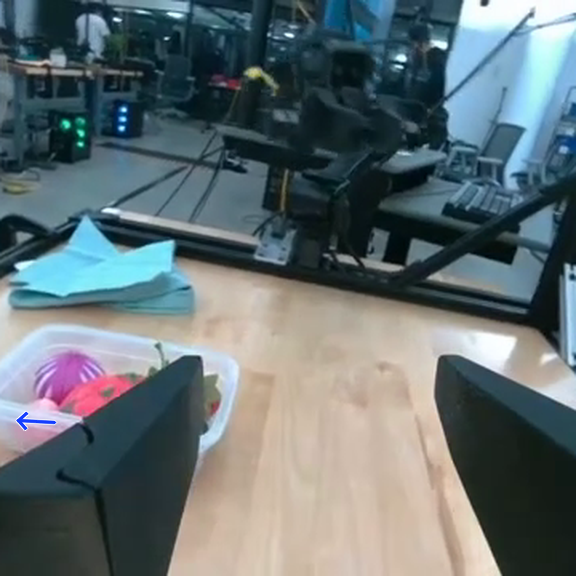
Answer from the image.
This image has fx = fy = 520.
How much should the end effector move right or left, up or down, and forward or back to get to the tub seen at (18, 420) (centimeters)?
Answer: left by 18.3, down by 14.1 and forward by 19.5
